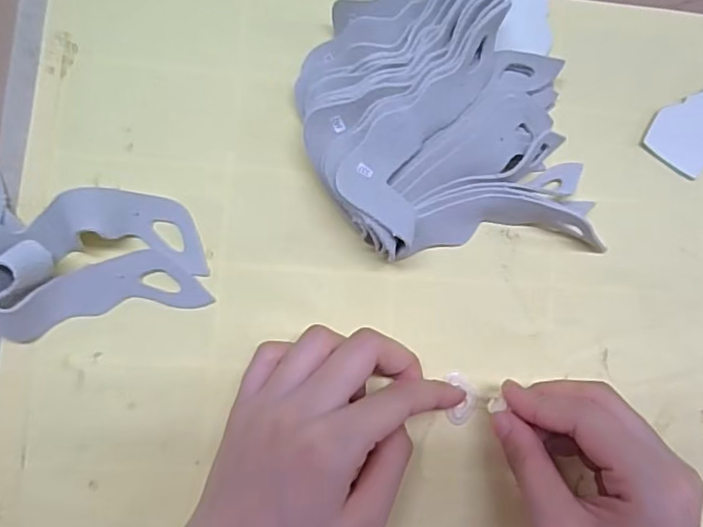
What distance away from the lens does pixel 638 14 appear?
30.0cm

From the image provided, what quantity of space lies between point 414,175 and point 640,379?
158mm

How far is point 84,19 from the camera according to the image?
11.80 inches

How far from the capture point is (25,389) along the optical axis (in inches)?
11.26

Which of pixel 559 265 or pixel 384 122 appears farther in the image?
pixel 559 265

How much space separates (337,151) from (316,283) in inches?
2.63

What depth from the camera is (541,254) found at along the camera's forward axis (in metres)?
0.291

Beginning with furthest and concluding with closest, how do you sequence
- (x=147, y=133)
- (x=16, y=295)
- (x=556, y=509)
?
(x=147, y=133) → (x=16, y=295) → (x=556, y=509)

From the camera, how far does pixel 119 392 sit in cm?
28.7

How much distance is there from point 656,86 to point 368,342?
0.683ft

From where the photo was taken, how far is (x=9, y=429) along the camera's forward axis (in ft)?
0.935

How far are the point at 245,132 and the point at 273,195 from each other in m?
0.036

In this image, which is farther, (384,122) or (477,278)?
(477,278)

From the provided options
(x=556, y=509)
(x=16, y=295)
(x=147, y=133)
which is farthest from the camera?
(x=147, y=133)

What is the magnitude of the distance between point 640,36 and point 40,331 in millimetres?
338

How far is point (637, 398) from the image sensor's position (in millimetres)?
285

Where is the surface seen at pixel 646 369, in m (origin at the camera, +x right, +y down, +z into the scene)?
(0.154, 0.055, 0.287)

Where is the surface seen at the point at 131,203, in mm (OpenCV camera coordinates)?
(-101, -29, 285)

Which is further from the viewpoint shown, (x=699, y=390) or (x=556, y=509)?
(x=699, y=390)

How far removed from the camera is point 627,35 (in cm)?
29.7

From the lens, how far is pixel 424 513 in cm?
28.3

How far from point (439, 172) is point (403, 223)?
34 millimetres

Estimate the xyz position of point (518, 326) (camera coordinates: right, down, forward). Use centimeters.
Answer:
(8.6, 3.2, 28.9)
